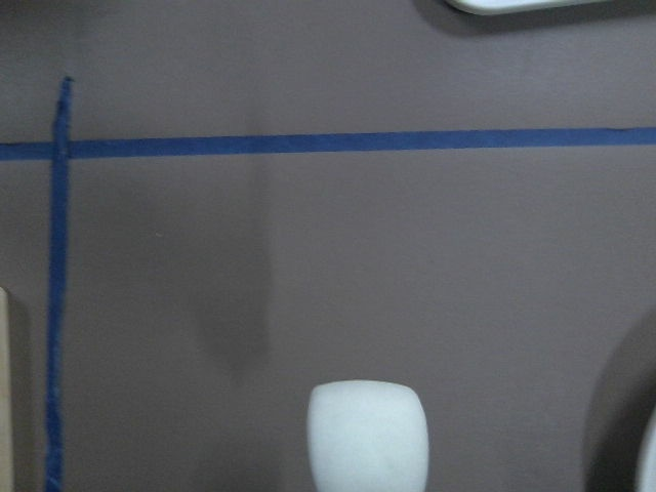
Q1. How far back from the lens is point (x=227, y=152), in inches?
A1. approx. 10.1 in

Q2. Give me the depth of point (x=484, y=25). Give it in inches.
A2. approx. 10.3 in

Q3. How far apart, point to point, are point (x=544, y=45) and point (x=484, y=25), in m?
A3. approx. 0.035 m

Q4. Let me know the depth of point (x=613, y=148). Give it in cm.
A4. approx. 26.1 cm

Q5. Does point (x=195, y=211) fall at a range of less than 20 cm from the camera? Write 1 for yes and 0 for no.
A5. 0

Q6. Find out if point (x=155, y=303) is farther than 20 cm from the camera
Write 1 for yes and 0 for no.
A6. 1

